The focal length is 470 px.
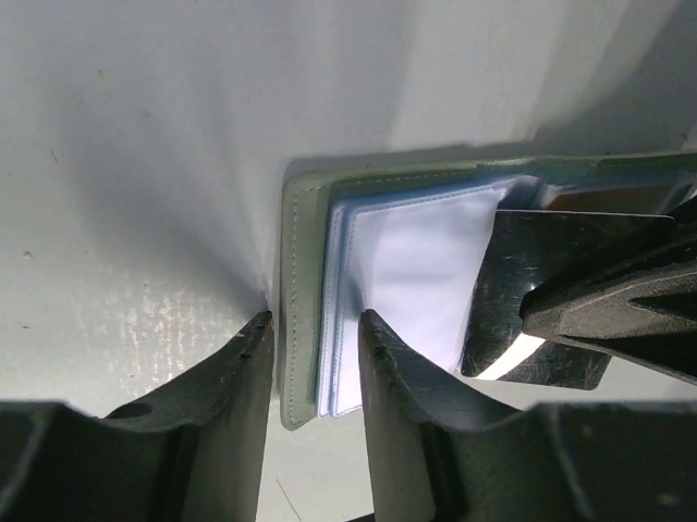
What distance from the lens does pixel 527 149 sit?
0.495 feet

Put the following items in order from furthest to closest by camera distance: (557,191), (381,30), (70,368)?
1. (557,191)
2. (70,368)
3. (381,30)

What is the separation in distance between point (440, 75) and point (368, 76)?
0.068ft

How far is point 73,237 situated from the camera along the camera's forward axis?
109mm

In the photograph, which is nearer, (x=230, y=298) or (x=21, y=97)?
(x=21, y=97)

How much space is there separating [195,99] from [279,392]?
11.3 cm

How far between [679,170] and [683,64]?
0.119ft

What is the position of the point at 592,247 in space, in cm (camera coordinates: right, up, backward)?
(8.3, 0.5, -16.5)

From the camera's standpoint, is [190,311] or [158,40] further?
[190,311]

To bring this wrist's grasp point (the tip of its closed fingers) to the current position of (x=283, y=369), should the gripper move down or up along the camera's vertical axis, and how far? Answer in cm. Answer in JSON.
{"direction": "down", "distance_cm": 1.9}

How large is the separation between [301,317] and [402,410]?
0.08 m

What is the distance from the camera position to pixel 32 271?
109 millimetres

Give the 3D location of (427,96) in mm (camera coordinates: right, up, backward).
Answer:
(20, 43, -125)

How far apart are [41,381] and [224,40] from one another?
0.11m

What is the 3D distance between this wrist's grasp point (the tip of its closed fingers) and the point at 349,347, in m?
0.02

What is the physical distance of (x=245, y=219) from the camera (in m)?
0.12

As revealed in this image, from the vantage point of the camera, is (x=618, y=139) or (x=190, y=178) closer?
(x=190, y=178)

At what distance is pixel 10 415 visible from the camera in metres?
0.03

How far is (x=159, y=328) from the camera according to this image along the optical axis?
136 millimetres

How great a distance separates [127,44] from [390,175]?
7.3 centimetres

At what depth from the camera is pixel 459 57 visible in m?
0.12

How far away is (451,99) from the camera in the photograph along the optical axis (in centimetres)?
12.8

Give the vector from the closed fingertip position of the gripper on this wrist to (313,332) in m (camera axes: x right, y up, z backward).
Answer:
(-0.001, -0.005, -0.008)

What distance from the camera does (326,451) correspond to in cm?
21.8

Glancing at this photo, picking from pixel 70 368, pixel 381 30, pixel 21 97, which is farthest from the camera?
pixel 70 368

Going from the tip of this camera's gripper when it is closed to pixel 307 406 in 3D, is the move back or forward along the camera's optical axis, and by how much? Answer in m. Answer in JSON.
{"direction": "forward", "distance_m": 0.030}

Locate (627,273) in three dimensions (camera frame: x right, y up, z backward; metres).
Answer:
(0.087, -0.004, -0.152)
